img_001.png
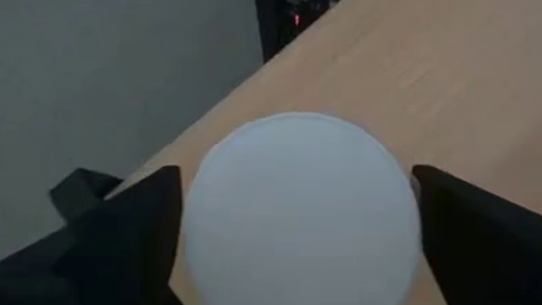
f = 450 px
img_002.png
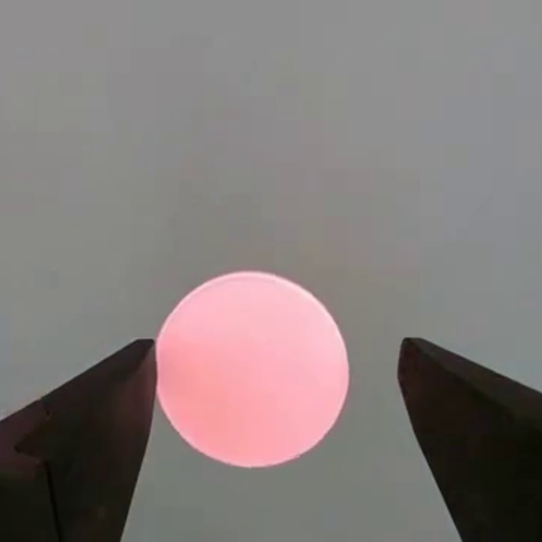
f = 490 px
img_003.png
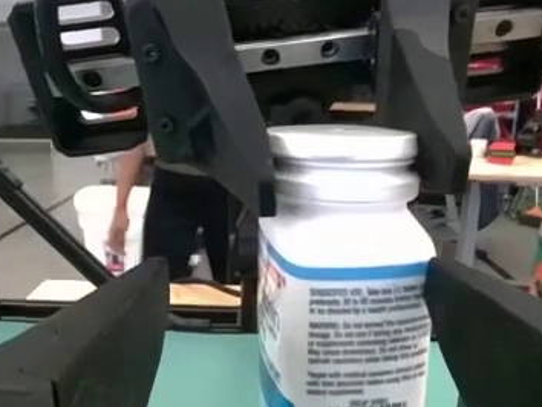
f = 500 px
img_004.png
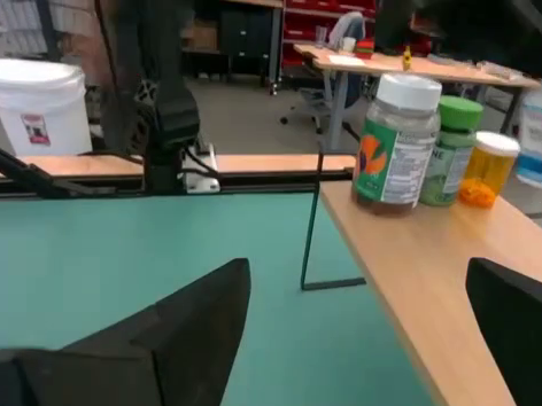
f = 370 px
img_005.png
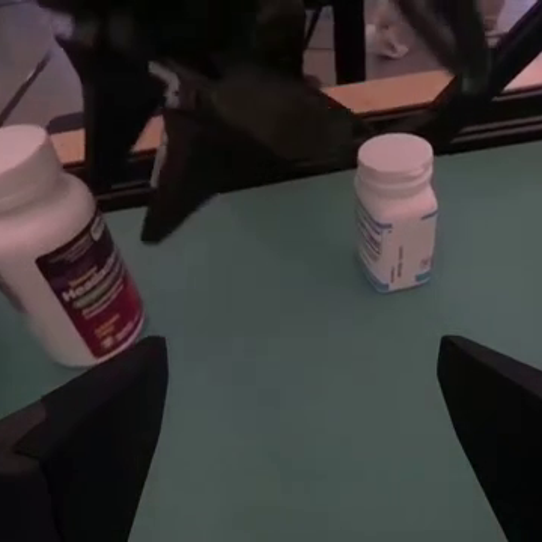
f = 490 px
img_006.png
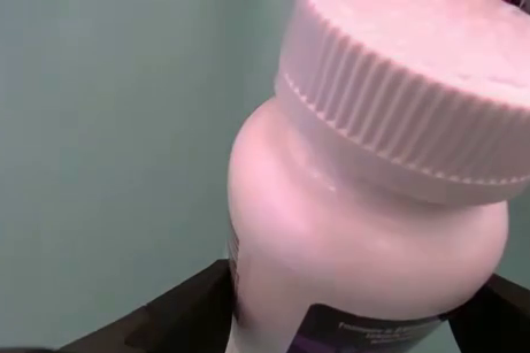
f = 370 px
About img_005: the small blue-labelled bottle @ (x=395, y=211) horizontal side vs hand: right
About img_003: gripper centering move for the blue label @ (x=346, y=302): 1.1 centimetres to the right and 0.6 centimetres down
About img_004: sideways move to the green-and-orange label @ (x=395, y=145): 4.7 centimetres to the right
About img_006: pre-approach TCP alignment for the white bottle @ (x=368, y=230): 0.1 centimetres to the right and 3.1 centimetres up
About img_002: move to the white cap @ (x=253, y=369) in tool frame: 0.5 centimetres to the left, 0.1 centimetres down and 0.5 centimetres back
